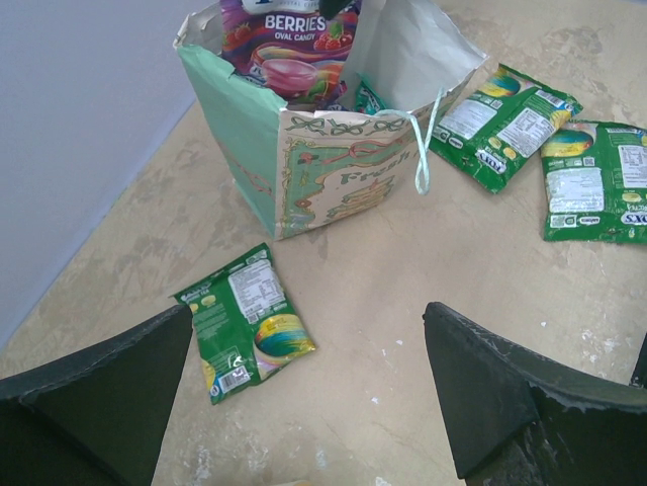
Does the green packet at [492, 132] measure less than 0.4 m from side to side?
Yes

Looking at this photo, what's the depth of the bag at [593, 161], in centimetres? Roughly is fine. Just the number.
48

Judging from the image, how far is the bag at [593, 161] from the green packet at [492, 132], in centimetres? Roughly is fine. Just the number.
12

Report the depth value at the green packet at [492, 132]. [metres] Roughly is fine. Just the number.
0.51

